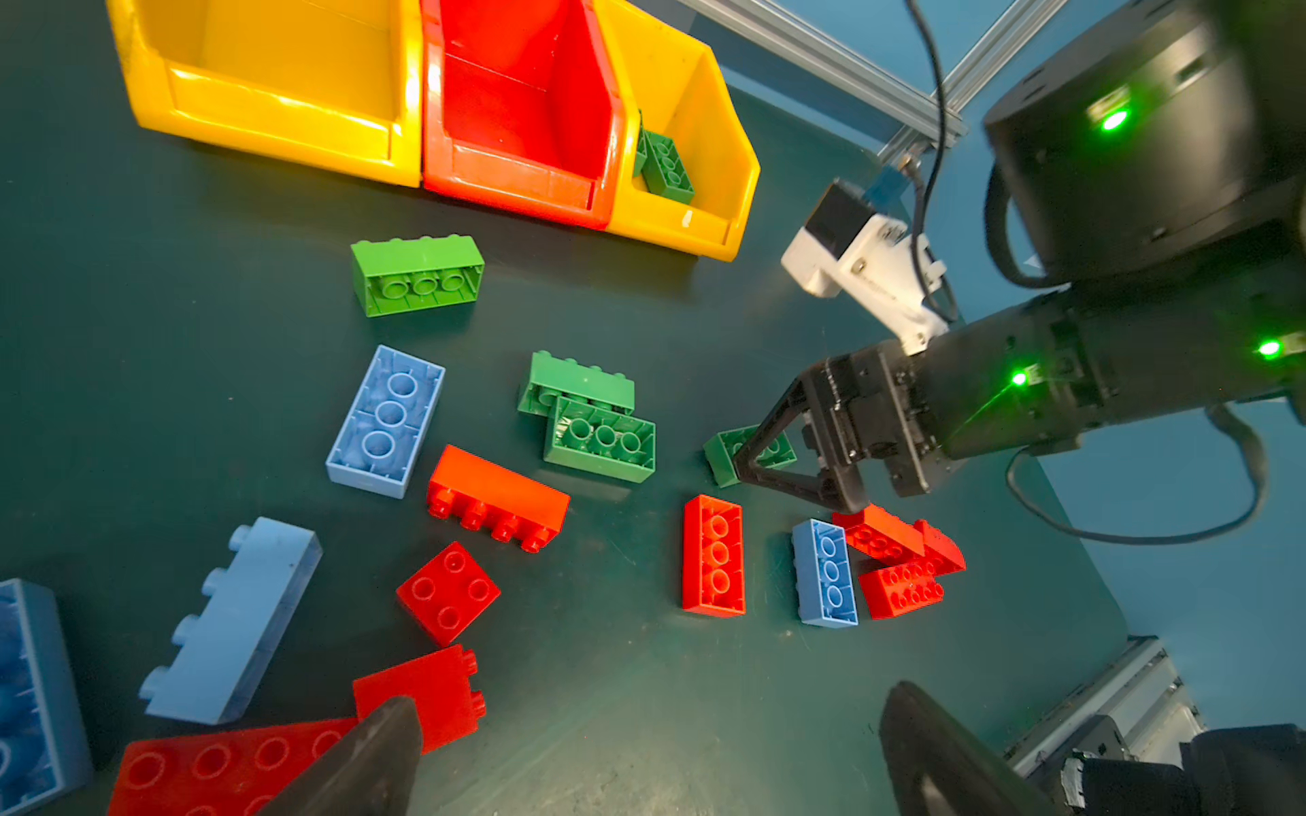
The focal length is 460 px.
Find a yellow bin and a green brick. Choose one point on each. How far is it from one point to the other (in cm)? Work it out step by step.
Yellow bin: pixel (320, 60), depth ≈ 29.2 cm
Green brick: pixel (424, 273), depth ≈ 24.8 cm
Offset in the image plane ≈ 16.7 cm
Depth offset = 29.2 - 24.8 = 4.4 cm
Total distance = √(offset in the image plane² + depth offset²) = √(16.7² + 4.4²) = 17.3 cm
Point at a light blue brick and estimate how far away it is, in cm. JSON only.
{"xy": [228, 638], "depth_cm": 15.9}
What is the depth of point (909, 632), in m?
0.345
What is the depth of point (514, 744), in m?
0.204
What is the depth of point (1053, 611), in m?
0.448
